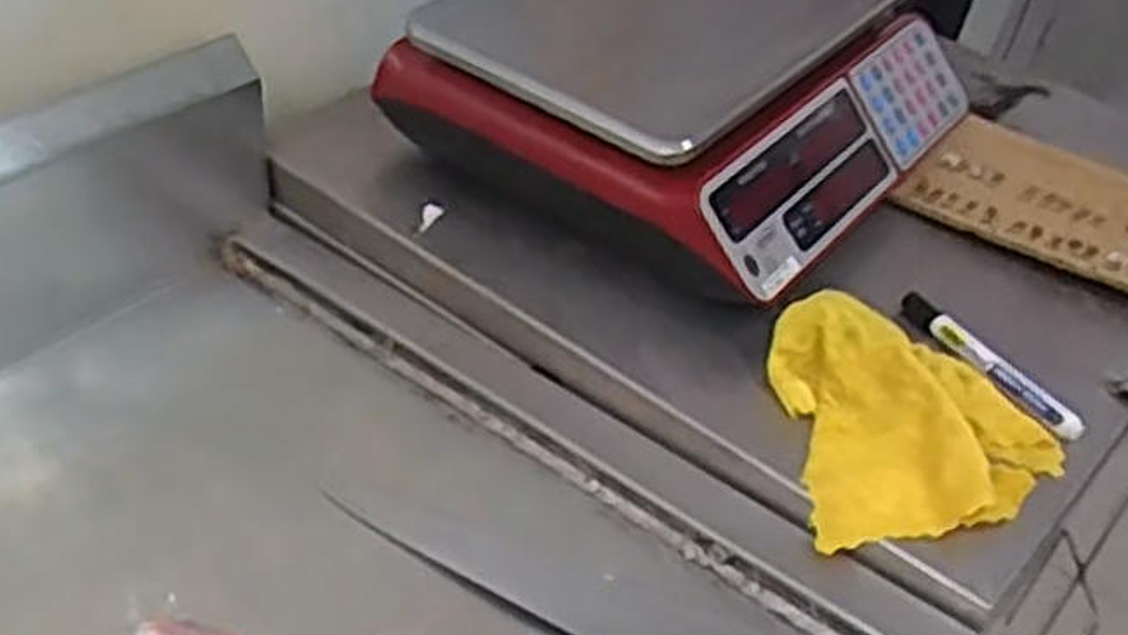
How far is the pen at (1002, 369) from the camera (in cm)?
73.2
